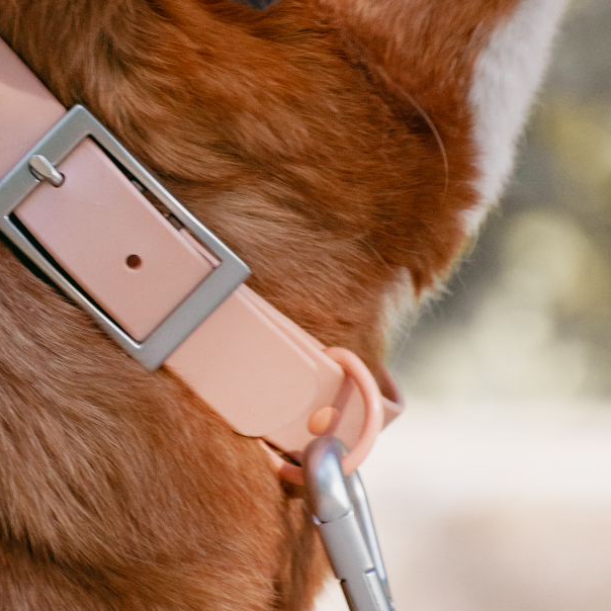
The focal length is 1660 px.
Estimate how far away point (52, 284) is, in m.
0.33
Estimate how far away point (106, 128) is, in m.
0.33
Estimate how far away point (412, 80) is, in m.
0.34
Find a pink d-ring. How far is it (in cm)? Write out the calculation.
Pixel: (367, 422)
Opposite edges: (301, 485), (371, 374)
Size in pixels = √((371 − 301)² + (485 − 374)²) = 131 px
Physical size ≈ 2.6 cm
Depth = focal length × physical size ÷ size in pixels = 1660 × 2.6 ÷ 131 = 32.9 cm
